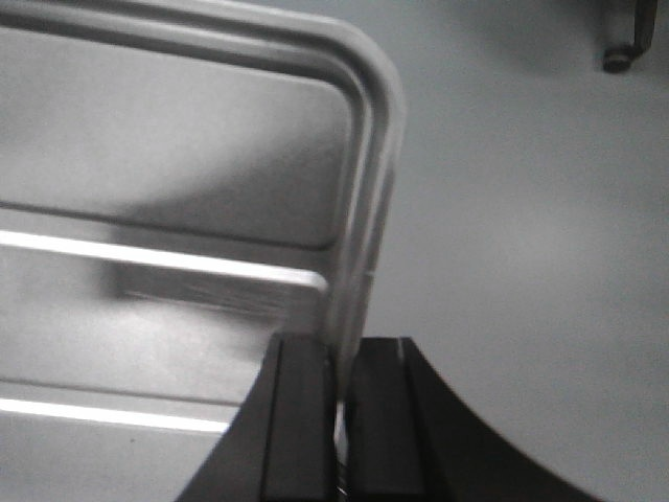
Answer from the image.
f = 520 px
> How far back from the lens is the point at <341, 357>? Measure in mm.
112
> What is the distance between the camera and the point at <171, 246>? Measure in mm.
120
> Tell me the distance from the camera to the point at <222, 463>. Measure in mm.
76
